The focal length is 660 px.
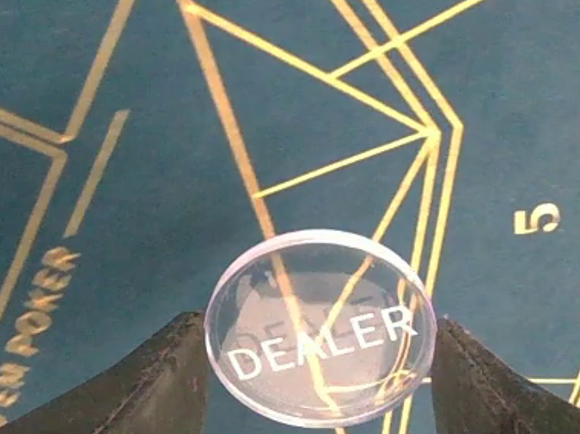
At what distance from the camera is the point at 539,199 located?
229 mm

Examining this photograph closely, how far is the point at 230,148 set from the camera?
200mm

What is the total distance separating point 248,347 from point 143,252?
0.073 metres

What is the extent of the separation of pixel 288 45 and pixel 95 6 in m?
0.053

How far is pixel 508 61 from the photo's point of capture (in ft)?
0.686

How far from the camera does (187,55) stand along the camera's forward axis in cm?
18.9

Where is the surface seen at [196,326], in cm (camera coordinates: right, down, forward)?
(-1.9, 2.3, 13.7)

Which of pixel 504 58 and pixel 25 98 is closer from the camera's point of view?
pixel 25 98

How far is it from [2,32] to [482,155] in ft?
0.483

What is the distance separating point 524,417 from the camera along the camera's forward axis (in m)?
0.085

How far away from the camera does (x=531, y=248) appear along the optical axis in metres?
0.235

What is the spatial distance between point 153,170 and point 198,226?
2.2 cm

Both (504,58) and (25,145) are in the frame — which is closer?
(25,145)

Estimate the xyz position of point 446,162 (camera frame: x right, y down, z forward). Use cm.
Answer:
(5.2, -1.8, 21.7)

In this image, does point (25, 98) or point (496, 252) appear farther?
point (496, 252)

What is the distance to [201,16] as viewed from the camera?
0.611 feet

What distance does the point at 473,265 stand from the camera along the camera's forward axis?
0.763 ft

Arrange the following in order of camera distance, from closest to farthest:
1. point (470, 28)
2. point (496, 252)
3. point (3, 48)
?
1. point (3, 48)
2. point (470, 28)
3. point (496, 252)

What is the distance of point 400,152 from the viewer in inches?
8.35

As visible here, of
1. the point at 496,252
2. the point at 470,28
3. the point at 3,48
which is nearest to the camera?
the point at 3,48

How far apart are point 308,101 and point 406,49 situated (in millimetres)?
34

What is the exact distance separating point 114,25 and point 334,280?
0.315 ft

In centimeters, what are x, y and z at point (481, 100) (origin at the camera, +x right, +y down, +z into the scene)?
(6.2, -3.8, 21.2)
